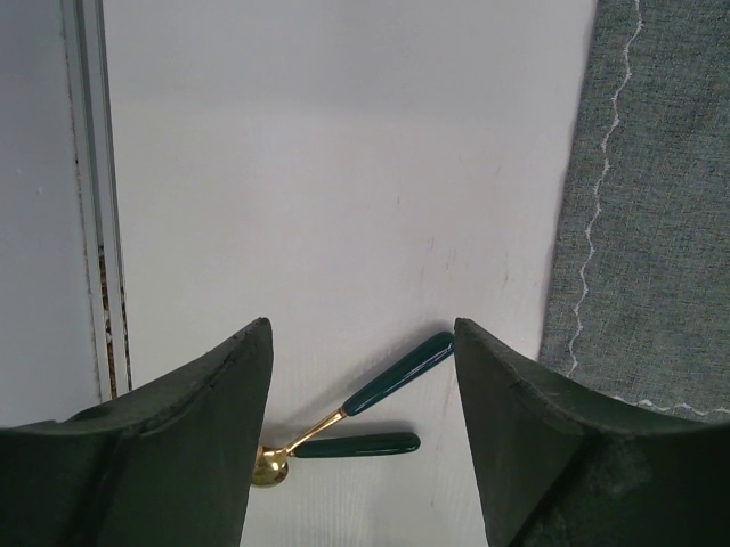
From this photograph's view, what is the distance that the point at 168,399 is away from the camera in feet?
0.27

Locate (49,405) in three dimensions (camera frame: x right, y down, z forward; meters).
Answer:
(-0.241, 0.099, 0.332)

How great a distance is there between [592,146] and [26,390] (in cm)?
40.0

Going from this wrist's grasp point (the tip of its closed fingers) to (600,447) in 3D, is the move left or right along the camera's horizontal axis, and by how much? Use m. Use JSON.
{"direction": "right", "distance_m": 0.032}

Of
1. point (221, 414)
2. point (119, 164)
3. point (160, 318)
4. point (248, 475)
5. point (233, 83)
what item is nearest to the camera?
point (221, 414)

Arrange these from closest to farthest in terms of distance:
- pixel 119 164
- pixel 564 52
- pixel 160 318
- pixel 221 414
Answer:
pixel 221 414, pixel 564 52, pixel 119 164, pixel 160 318

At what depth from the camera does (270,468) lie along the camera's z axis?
0.31 m

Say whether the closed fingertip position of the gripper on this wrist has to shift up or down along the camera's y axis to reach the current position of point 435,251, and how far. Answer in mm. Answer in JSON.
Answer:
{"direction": "up", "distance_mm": 32}

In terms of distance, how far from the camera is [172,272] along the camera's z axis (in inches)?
11.58

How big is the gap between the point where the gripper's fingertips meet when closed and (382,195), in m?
0.13

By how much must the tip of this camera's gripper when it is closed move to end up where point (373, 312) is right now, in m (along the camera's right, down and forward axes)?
(0.005, 0.006, 0.130)

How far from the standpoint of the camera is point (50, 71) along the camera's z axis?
0.30 meters

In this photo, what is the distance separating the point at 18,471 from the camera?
46mm

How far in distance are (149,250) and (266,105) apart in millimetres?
124

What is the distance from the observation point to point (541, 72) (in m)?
0.23

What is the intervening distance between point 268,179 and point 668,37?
225 millimetres

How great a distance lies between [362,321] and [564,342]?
0.12 m

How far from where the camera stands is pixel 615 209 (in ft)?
0.80

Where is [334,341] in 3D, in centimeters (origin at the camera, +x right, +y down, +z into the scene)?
(-2.2, 4.3, 28.8)

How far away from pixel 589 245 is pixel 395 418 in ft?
0.53

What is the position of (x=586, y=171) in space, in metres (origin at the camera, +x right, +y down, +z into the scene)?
(0.119, -0.056, 0.239)

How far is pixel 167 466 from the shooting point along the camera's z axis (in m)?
0.07

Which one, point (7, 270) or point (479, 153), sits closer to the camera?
point (479, 153)

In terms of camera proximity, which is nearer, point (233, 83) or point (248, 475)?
point (248, 475)

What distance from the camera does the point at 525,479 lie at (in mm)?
83

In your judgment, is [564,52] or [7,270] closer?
[564,52]
